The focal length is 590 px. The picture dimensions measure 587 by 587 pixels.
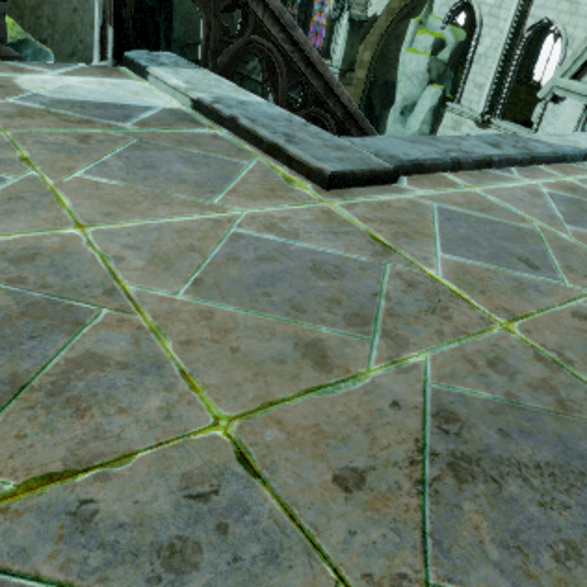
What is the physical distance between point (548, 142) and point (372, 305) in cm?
379

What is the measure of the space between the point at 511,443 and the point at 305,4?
38901 millimetres

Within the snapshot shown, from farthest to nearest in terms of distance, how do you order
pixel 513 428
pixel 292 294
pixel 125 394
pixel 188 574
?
pixel 292 294 > pixel 513 428 > pixel 125 394 > pixel 188 574

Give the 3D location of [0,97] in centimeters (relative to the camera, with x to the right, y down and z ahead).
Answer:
(-177, -119, 367)

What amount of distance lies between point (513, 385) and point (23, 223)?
6.23 ft

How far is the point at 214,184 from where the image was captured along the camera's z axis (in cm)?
305

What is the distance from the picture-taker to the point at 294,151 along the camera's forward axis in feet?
11.4

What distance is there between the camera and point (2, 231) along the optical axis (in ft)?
7.37

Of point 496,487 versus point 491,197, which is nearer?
point 496,487

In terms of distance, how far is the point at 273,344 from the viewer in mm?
1918

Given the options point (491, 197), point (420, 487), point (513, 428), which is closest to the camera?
point (420, 487)

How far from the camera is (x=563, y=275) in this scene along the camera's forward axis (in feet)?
9.33

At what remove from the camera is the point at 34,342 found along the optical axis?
1.72 meters

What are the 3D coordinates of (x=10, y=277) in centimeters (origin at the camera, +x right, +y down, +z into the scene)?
(-93, -5, 199)

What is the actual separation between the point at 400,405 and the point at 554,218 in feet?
7.84

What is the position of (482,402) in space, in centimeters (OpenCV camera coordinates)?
(59, 34, 184)

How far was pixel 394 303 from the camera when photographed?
90.5 inches

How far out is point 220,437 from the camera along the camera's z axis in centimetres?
152

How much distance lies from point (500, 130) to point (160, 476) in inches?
1129

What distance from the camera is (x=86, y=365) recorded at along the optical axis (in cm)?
167

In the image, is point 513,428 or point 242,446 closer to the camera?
point 242,446

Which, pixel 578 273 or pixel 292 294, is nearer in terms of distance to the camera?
pixel 292 294

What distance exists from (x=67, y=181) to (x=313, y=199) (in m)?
1.19
